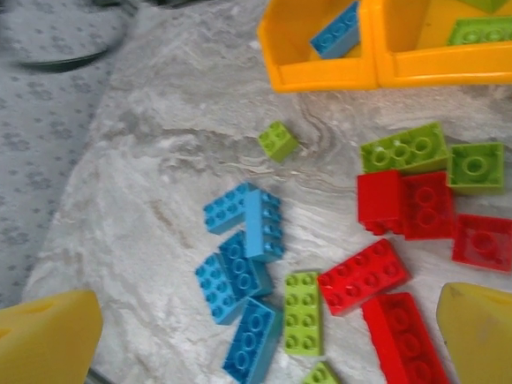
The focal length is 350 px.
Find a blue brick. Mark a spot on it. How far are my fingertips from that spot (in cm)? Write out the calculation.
Where the fingertips would meet: pixel (269, 303), depth ~ 9.3 cm
Blue brick: pixel (252, 348), depth ~ 28.2 cm
Ahead = object depth - fingertip depth = 28.2 - 9.3 = 18.9 cm
Right of the fingertips ~ -1.1 cm
Down from the fingertips ~ 10.9 cm
Total distance = sqrt(ahead**2 + right**2 + down**2) = sqrt(18.9**2 + (-1.1)**2 + 10.9**2) = 21.8 cm
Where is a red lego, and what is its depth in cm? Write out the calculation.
Location: (374, 269)
Edges: (323, 296), (398, 257)
Size in pixels = sqrt((398 - 323)**2 + (296 - 257)**2) = 85 px
True size ~ 6.5 cm
Distance from the camera = focal length * true size / size in pixels = 350 * 6.5 / 85 = 26.8 cm
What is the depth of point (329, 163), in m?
0.331
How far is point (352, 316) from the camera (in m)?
0.266
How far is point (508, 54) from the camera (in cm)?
22.6
